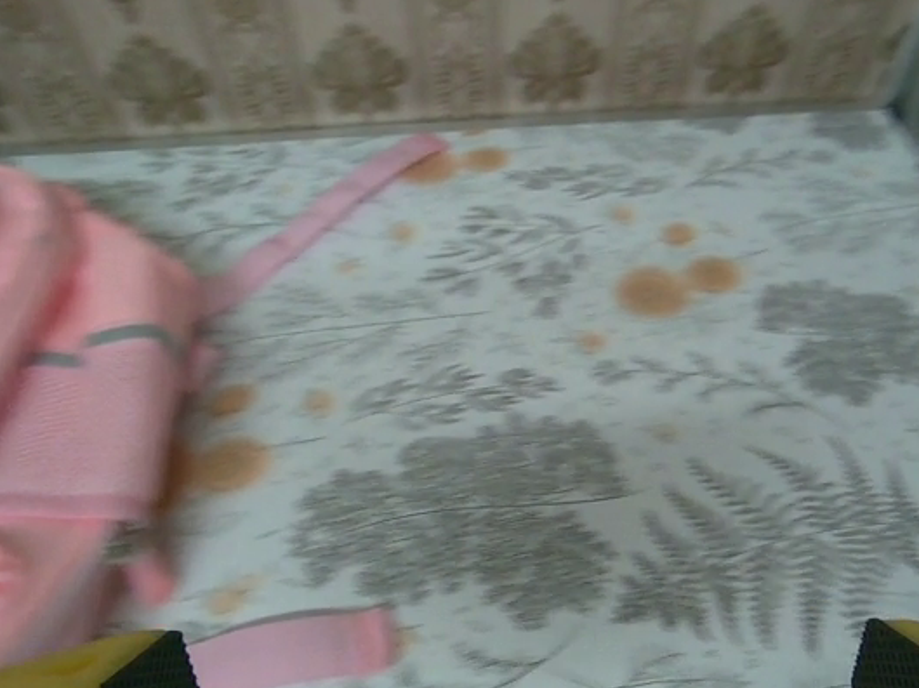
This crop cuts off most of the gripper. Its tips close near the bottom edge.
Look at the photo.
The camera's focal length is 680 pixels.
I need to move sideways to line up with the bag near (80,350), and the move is 8 inches left.
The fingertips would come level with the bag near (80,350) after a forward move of 8 inches.
